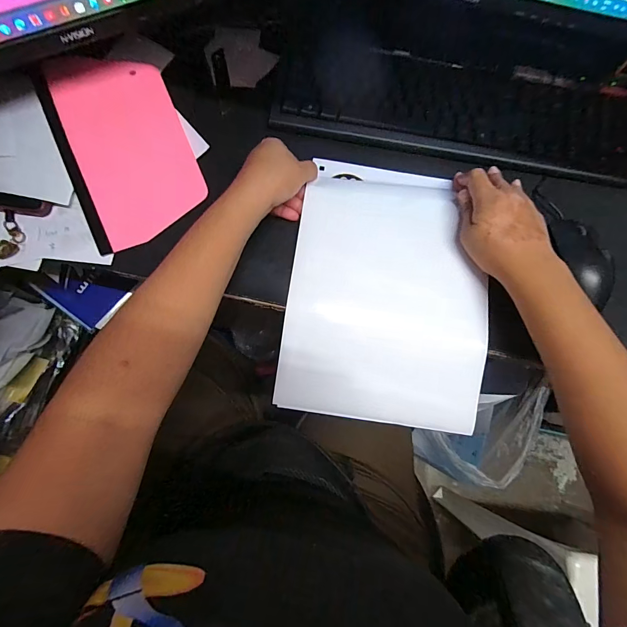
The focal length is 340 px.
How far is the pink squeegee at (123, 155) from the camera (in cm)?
38.2
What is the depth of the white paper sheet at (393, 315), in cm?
39.0
